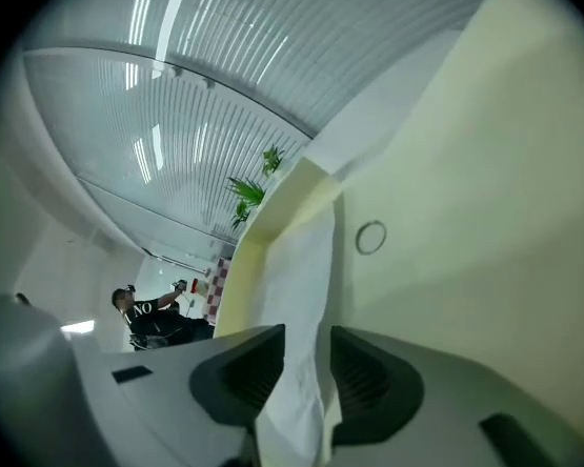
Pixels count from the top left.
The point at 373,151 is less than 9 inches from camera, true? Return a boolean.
true

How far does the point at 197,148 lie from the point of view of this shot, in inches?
21 inches

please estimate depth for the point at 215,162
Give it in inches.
23 inches

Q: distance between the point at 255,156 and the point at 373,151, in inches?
19 inches

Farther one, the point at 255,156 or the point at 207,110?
the point at 255,156

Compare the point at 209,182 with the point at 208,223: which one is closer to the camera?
the point at 209,182

